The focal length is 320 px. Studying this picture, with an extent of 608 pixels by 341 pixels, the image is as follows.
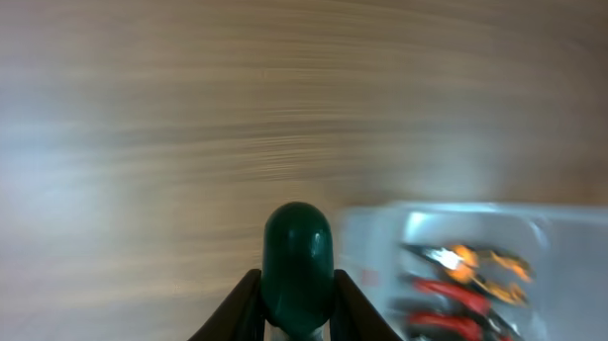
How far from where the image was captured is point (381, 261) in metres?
0.333

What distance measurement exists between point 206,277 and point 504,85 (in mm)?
398

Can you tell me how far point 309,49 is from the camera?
0.317 m

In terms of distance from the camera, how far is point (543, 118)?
1.334ft

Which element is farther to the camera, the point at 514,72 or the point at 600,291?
the point at 600,291

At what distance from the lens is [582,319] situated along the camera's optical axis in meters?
0.417

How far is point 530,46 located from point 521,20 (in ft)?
0.114

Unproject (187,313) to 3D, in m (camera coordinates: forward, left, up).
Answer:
(0.277, 0.101, -0.125)

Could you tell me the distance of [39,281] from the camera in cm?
24.6

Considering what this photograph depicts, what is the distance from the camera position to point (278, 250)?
7.6 cm

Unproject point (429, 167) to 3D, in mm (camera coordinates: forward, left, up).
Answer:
(354, -137, 3)

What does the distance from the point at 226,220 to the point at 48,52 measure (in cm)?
19.7

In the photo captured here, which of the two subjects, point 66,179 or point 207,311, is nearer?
point 66,179

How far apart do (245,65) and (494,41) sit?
11.94 inches

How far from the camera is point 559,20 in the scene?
41.9cm

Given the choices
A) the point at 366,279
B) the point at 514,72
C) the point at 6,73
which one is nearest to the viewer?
the point at 6,73

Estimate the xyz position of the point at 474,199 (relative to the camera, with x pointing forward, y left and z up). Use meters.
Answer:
(0.371, -0.197, -0.033)

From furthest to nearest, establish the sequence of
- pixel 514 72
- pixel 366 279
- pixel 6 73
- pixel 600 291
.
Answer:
pixel 600 291 > pixel 514 72 > pixel 366 279 > pixel 6 73

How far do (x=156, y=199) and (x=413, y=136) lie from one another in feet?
0.863

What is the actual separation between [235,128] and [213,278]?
0.444ft

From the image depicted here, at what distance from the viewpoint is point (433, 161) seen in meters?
0.356

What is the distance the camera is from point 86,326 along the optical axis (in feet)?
0.834

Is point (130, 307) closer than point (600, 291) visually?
Yes
